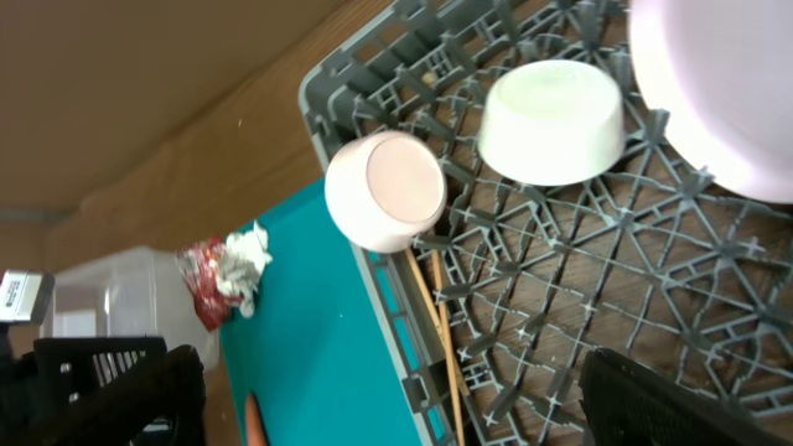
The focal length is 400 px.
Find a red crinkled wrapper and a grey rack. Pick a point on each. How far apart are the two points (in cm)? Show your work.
Red crinkled wrapper: at (200, 258), depth ≈ 59.1 cm
Grey rack: at (632, 262), depth ≈ 35.1 cm
Gap across the image ≈ 49.5 cm
Depth gap = 59.1 − 35.1 = 24.0 cm
Distance = √(gap across the image² + depth gap²) = √(49.5² + 24.0²) = 55.0 cm
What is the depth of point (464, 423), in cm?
38.1
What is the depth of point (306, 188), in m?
0.53
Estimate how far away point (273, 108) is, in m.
0.60
